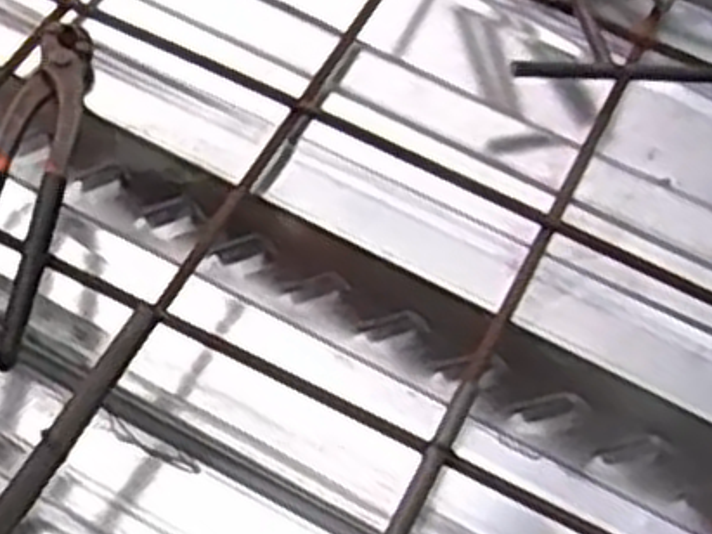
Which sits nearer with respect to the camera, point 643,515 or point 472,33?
point 643,515

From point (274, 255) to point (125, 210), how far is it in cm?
9.8

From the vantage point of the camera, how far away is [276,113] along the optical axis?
2.207 ft

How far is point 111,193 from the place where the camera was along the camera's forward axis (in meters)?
0.692

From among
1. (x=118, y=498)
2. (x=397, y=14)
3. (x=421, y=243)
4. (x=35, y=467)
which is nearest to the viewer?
(x=35, y=467)

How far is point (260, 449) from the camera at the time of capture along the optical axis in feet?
2.024

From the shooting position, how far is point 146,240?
0.689 meters

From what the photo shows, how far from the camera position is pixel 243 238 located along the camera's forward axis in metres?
0.666

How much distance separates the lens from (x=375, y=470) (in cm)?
62.1

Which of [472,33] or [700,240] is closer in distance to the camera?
[700,240]

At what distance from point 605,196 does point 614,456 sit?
0.498 feet

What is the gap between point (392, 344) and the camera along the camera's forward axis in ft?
2.122

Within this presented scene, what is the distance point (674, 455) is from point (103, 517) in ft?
0.961

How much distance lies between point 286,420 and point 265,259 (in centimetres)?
9.2

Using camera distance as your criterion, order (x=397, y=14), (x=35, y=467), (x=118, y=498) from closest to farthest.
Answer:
(x=35, y=467) → (x=118, y=498) → (x=397, y=14)

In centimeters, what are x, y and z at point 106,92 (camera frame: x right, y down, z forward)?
(-14.8, -10.3, 69.9)

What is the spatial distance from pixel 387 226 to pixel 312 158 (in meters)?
0.058

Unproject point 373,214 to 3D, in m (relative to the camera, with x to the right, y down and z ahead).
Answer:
(0.010, -0.030, 0.675)

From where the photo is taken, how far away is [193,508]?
2.007 feet

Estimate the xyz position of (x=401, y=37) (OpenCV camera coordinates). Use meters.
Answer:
(0.032, -0.165, 0.856)

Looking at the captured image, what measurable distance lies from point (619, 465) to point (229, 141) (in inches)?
11.00

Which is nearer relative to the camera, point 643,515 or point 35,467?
point 35,467

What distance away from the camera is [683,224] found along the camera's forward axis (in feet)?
2.221
